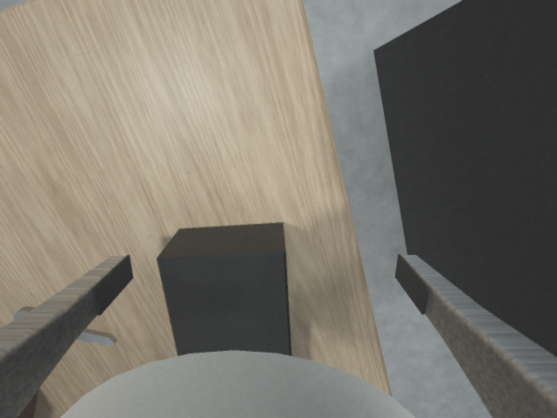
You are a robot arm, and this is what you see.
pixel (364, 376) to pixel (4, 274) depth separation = 1.1 in
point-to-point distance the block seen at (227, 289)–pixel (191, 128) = 2.8 in
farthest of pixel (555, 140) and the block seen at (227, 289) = Pixel (555, 140)
